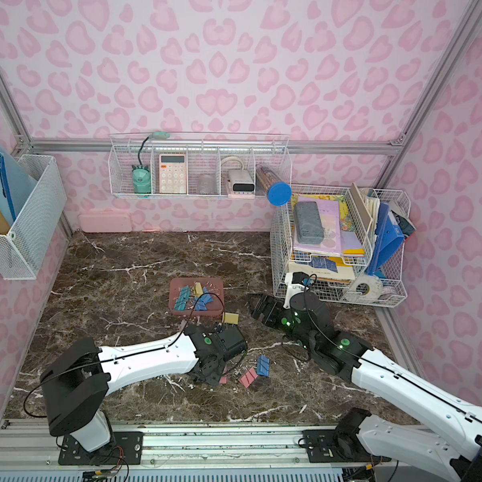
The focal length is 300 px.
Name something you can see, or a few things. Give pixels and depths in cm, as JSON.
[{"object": "tube with blue cap", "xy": [279, 193], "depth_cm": 84.5}, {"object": "green desk lamp gadget", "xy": [141, 173], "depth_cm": 92.0}, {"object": "white tape roll", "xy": [367, 287], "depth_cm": 98.3}, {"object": "white calculator", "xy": [172, 175], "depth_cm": 96.9}, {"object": "stack of coloured papers", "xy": [323, 222], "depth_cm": 94.8}, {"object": "pink box lid", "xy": [95, 220], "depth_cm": 119.7}]
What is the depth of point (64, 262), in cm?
114.5
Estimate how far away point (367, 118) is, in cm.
92.2
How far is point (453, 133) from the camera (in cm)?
80.9
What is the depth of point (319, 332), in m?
0.579
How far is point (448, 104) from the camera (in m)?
0.817
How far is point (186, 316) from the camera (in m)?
0.986
